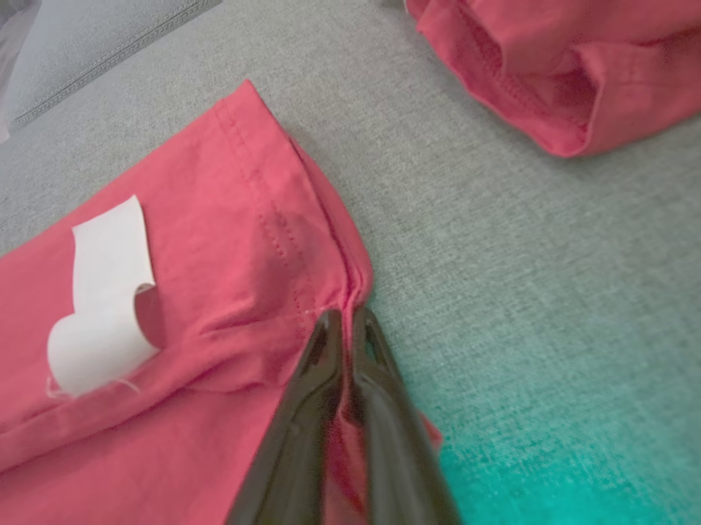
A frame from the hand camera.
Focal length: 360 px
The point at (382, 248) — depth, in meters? Approximately 0.109 m.
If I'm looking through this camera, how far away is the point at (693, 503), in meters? Approximately 0.067 m.
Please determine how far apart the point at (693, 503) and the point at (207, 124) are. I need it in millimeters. Approximately 174 mm.
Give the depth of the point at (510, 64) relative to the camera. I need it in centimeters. Approximately 9.9 cm.
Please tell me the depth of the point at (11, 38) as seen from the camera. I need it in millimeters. Approximately 2220 mm.
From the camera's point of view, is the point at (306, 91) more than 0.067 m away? Yep.
